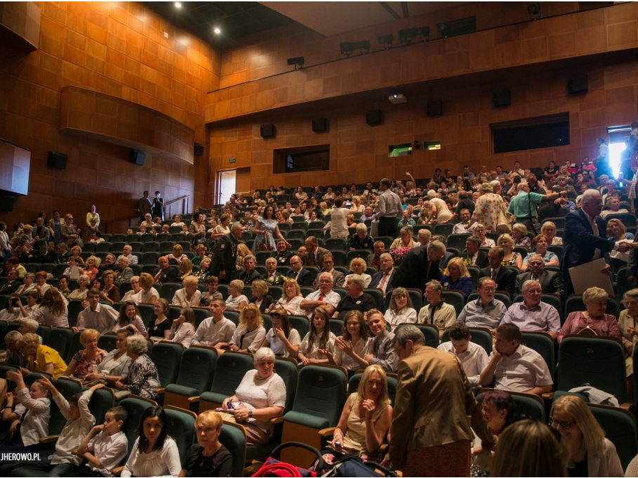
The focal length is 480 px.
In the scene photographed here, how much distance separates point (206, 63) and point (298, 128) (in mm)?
4341

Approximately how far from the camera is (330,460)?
7.96 feet

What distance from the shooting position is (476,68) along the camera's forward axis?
1146 cm

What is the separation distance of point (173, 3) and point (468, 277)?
13724 millimetres

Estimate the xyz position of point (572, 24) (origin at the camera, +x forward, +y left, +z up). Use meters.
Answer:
(10.52, -5.63, 4.77)

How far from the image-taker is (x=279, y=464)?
86.9 inches

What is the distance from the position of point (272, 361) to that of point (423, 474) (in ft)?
5.29

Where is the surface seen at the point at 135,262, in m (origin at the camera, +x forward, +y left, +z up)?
(8.33, 3.18, -0.40)

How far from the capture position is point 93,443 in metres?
3.31

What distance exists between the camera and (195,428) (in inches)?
115

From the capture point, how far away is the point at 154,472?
288 cm

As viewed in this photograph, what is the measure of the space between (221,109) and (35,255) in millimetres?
8373

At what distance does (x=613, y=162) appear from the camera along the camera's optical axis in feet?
34.9

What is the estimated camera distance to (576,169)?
391 inches

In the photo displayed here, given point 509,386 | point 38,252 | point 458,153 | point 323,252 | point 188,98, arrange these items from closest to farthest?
point 509,386
point 323,252
point 38,252
point 458,153
point 188,98

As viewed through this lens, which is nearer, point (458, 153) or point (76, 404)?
point (76, 404)

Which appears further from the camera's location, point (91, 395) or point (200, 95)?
point (200, 95)

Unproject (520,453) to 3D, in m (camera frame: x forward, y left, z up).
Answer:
(1.23, -0.52, -0.56)

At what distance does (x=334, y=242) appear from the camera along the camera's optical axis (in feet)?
23.7

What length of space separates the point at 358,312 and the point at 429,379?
5.58ft

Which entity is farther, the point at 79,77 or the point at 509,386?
the point at 79,77

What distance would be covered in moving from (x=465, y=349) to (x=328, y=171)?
38.9ft

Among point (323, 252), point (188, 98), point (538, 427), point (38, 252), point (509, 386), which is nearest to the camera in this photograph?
point (538, 427)
